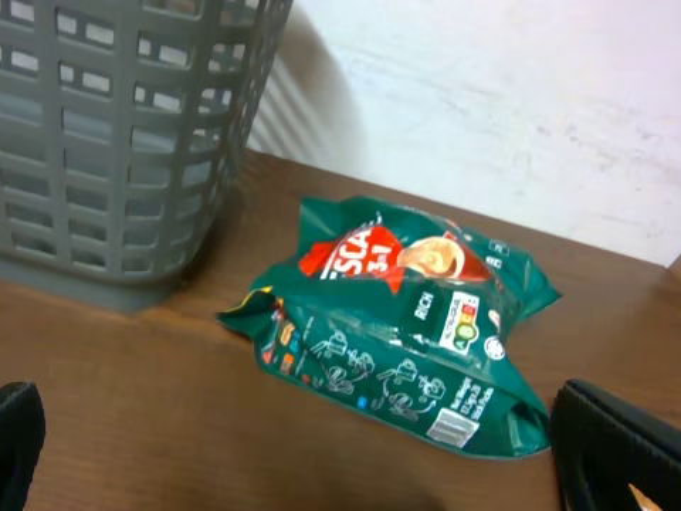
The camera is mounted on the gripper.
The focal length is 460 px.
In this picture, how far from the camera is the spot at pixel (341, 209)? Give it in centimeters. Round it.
44 cm
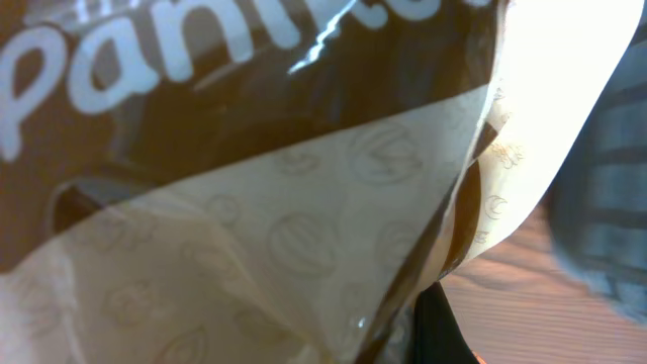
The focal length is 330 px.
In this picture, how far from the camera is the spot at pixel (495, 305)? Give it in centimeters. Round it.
24 cm
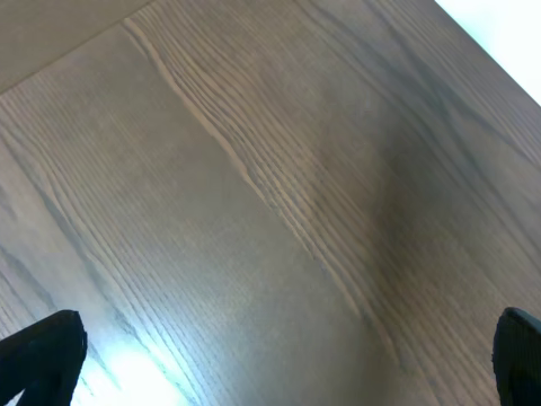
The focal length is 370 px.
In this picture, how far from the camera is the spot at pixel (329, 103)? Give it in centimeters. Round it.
45 cm
